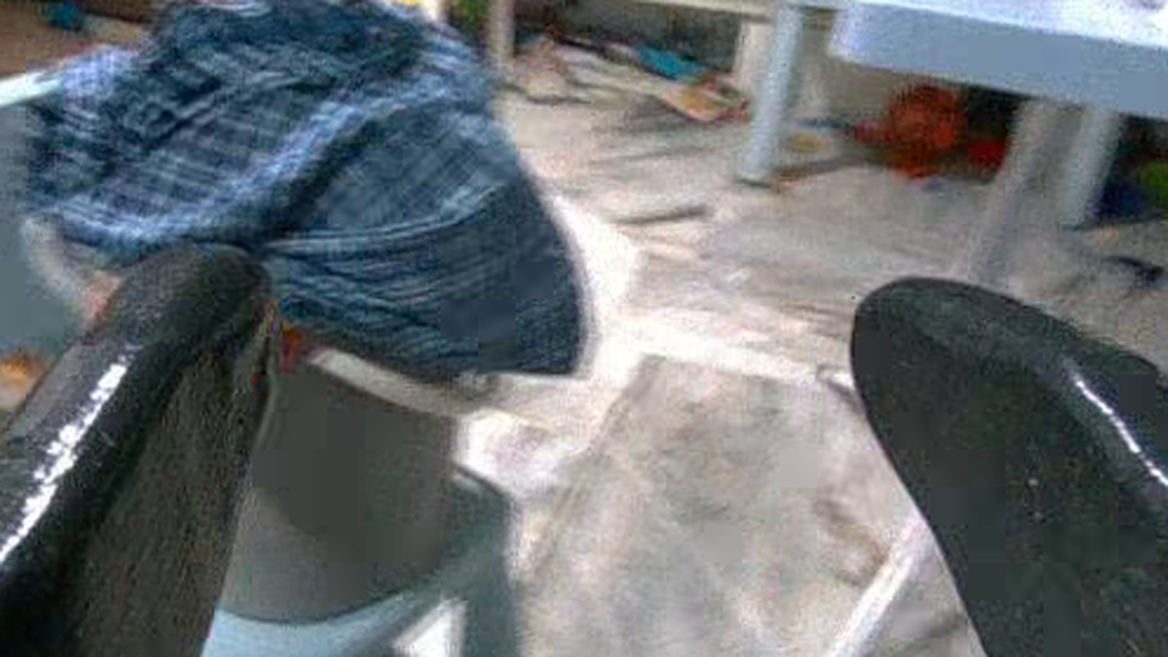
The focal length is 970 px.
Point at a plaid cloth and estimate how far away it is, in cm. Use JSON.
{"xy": [319, 133], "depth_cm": 50.2}
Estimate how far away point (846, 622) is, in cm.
108.5
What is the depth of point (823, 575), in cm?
114.3
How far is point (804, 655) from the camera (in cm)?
104.3
